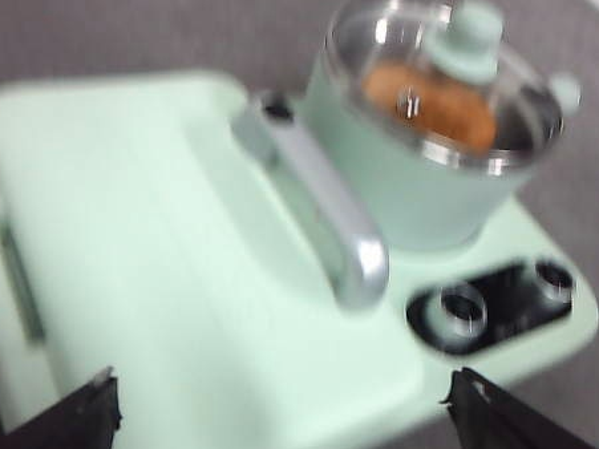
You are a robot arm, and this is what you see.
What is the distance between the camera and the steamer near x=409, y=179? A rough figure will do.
Approx. 34 centimetres.
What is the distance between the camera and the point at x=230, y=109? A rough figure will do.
Approx. 38 centimetres.
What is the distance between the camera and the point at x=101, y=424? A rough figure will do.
Approx. 11 centimetres.
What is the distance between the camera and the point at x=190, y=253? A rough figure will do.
Approx. 30 centimetres.
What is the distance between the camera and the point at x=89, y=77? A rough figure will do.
Approx. 49 centimetres.
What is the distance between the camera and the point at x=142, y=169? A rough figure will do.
Approx. 33 centimetres.
